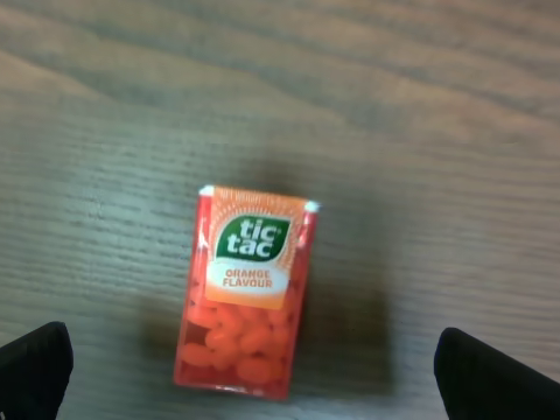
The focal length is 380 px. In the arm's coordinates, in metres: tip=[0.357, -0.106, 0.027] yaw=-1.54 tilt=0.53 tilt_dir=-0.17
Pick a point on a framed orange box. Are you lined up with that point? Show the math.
Framed orange box: at (247, 291)
Spot straight below the gripper: (243, 331)
Offset right in the image ≈ 0.001 m
Offset up in the image ≈ 0.013 m
Image right, in the arm's axes = (cos(yaw), sin(yaw)) = (cos(-1.54), sin(-1.54)) = (0.031, -1.000)
Image up, in the arm's axes = (-sin(yaw), cos(yaw)) = (1.000, 0.031)
Move = offset right × image right + offset up × image up = 0.001 × (0.031, -1.000) + 0.013 × (1.000, 0.031) = (0.013, -0.001) m
Target = tip + move = (0.357, -0.106) + (0.013, -0.001) = (0.370, -0.107) m
Distance to move = √(0.013² + (-0.001)²) = 0.013 m
Lined up (within 0.02 m)? 0.013 < 0.02, so yes
